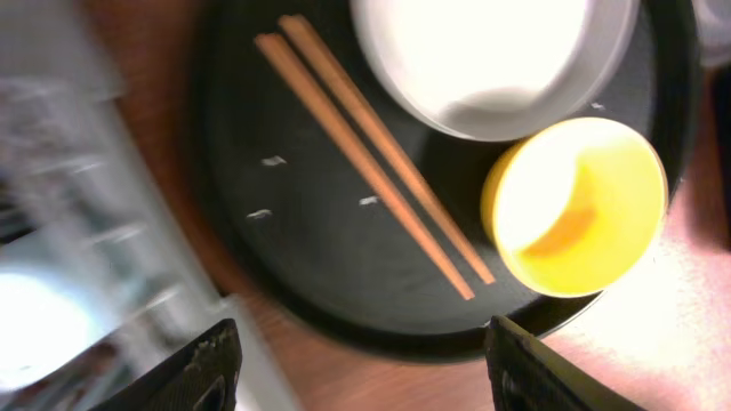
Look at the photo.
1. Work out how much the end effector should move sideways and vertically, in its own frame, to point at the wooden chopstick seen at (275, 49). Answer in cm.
6.0 centimeters to the left / 5.8 centimeters up
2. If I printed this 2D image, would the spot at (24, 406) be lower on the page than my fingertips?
Yes
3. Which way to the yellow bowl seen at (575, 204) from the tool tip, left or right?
Right
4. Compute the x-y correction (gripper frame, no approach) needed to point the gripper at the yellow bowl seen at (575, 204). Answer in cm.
16.5 centimeters to the right / 5.5 centimeters down
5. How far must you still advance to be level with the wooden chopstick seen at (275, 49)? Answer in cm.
About 19.4 centimeters
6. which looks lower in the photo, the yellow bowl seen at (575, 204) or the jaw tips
The jaw tips
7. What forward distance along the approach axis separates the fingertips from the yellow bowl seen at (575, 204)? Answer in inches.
About 7.6 inches
